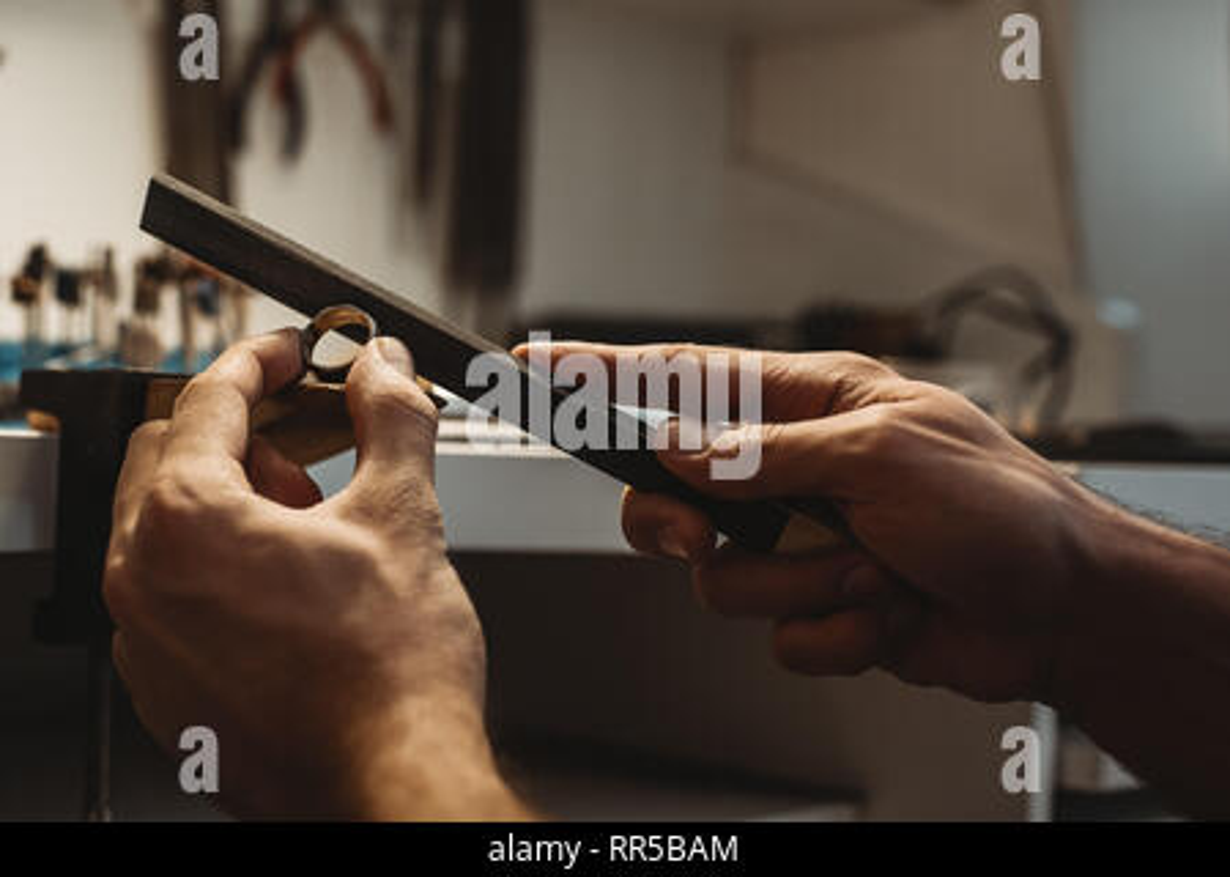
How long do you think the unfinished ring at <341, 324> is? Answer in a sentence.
Based on the photo, the length of the unfinished ring at <341, 324> is estimated at 2.3 centimetres.
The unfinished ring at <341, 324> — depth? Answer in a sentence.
The unfinished ring at <341, 324> has a depth from the camera of 61.2 centimetres.
